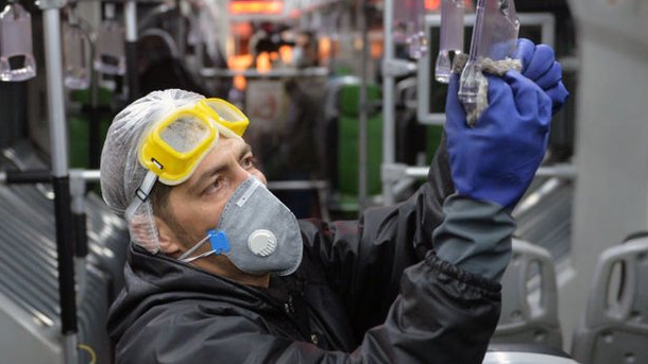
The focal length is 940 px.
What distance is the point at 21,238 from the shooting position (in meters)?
5.25

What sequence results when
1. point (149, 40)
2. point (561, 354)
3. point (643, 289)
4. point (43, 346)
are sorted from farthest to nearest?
point (149, 40), point (43, 346), point (643, 289), point (561, 354)

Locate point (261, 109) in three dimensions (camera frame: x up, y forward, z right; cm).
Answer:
(67, 869, -57)

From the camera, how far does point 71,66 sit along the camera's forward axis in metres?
3.69

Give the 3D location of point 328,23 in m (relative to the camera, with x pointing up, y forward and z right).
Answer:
(1.94, 11.61, 0.06)

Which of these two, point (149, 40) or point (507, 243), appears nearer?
point (507, 243)

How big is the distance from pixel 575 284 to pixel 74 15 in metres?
2.70

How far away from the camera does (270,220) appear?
1853 millimetres

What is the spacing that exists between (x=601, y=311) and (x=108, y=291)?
303cm

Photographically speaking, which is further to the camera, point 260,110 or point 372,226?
point 260,110

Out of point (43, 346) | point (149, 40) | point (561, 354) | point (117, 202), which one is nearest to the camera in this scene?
point (117, 202)

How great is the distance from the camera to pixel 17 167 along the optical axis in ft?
19.8

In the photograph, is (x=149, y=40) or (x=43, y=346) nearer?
(x=43, y=346)

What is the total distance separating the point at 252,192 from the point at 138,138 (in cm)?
26

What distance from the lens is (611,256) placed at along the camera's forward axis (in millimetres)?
3550

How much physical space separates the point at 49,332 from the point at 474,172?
362cm

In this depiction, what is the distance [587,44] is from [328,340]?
2.92 metres

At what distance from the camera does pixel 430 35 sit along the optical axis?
14.6 feet

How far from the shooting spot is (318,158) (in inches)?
378

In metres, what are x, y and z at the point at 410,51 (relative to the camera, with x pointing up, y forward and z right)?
(0.45, 3.24, 0.29)

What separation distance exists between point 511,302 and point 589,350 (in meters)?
0.33

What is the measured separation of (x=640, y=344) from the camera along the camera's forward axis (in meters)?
3.60

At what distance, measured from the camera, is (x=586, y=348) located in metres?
3.64
